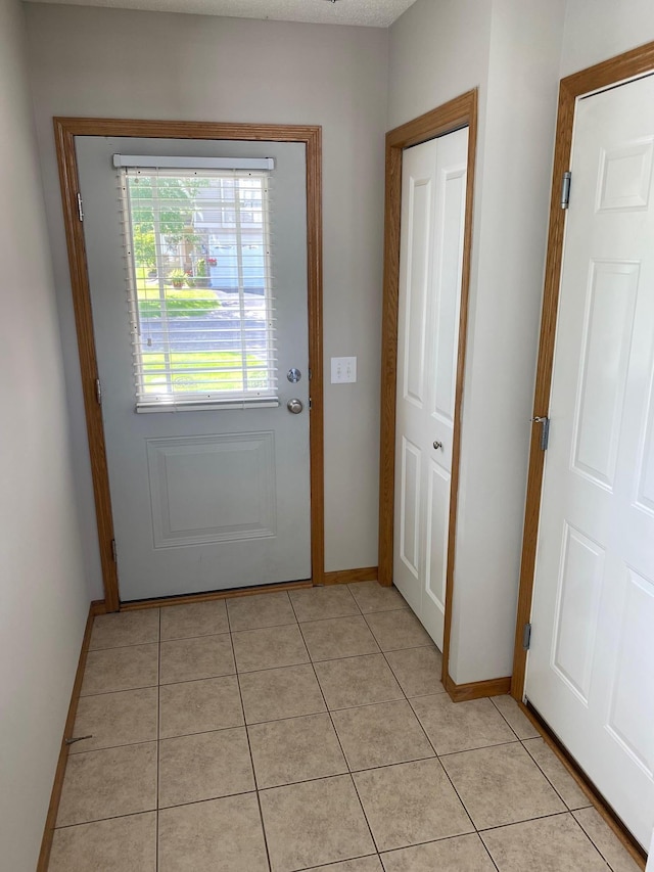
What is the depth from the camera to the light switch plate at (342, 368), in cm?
300.0
